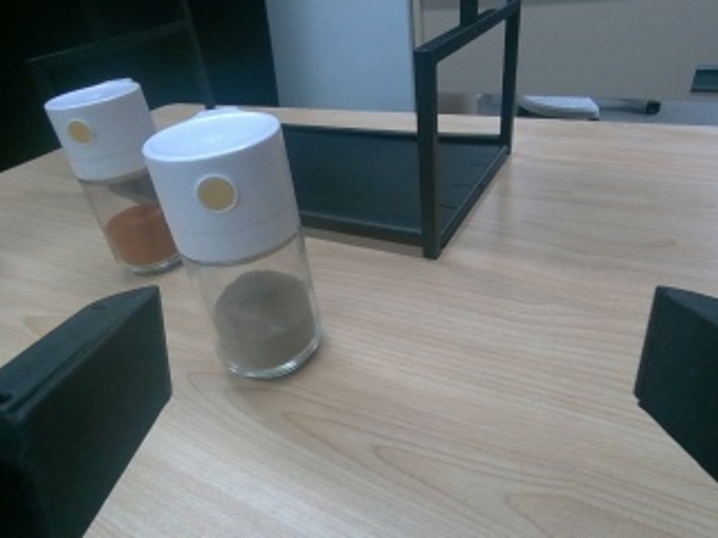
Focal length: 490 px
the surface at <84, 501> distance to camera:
7 centimetres
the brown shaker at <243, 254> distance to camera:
25 centimetres
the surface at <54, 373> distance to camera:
6 centimetres
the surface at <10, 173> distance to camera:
69 centimetres
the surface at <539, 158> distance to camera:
54 centimetres
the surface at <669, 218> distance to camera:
41 centimetres
